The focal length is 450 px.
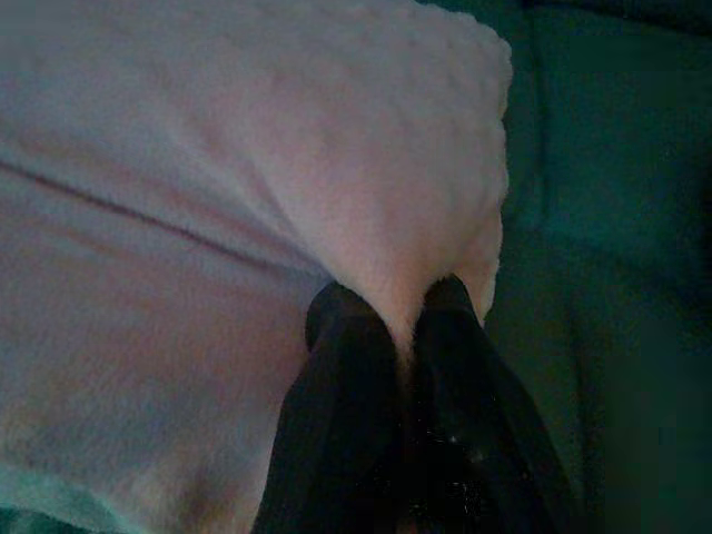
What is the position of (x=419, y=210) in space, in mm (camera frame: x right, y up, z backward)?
(12, 10, -84)

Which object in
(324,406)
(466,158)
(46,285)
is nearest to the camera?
(324,406)

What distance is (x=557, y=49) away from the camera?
0.35 m

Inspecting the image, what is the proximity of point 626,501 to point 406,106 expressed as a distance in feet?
0.53

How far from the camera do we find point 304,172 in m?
0.09

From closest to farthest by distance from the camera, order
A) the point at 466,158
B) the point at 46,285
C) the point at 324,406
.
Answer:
the point at 324,406 → the point at 46,285 → the point at 466,158

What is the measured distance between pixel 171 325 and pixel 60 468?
28mm

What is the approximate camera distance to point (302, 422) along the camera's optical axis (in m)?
0.06

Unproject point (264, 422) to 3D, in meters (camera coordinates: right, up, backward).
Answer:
(-0.016, -0.028, -0.080)

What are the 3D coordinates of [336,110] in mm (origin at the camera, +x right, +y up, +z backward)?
(-4, 32, -95)

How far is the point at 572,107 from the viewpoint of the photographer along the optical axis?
302mm

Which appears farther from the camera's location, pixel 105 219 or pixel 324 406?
pixel 105 219

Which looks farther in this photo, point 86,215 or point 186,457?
point 86,215

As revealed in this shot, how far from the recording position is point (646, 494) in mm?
165

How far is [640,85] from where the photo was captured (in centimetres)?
32.5

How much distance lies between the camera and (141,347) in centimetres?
8.2

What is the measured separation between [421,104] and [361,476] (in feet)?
0.30

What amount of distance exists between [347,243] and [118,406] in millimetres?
47

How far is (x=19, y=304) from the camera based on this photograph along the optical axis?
81 mm

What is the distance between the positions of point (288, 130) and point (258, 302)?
35mm

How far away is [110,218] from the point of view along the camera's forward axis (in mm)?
98

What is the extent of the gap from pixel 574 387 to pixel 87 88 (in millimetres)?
195

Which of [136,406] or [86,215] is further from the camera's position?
[86,215]
